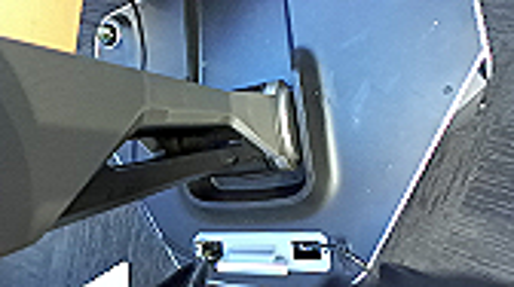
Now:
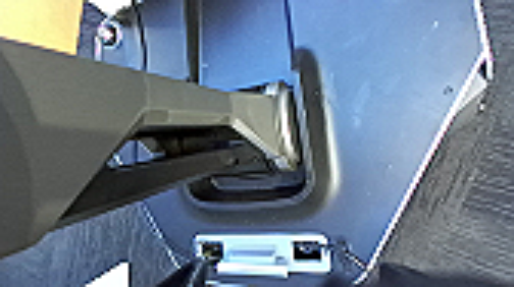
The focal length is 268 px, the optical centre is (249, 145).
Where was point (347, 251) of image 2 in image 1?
[347, 251]
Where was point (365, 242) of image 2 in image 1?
[365, 241]
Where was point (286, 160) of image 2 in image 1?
[285, 160]
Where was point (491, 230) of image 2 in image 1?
[492, 230]
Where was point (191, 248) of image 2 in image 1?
[191, 248]
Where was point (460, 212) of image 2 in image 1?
[460, 211]
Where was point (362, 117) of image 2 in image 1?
[362, 117]
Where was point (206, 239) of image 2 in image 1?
[206, 239]
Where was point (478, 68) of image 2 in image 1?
[478, 67]
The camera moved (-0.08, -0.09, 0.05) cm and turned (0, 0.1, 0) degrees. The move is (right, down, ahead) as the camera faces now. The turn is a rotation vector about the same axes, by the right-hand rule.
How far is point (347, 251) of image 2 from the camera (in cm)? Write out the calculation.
Match in image 1: (347, 251)
Lens distortion: small
Without the rotation = (347, 251) rotated by (0, -0.1, 0) degrees = (346, 251)
Disparity in x = 346 - 347 = -1 px, too small to triangulate
Depth by eye ≈ 36.9 cm
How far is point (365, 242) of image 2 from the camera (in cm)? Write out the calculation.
Match in image 1: (365, 241)
Lens distortion: small
Without the rotation = (365, 241) rotated by (0, -0.1, 0) degrees = (364, 241)
Disparity in x = 364 - 365 = -1 px, too small to triangulate
Depth by eye ≈ 36.1 cm
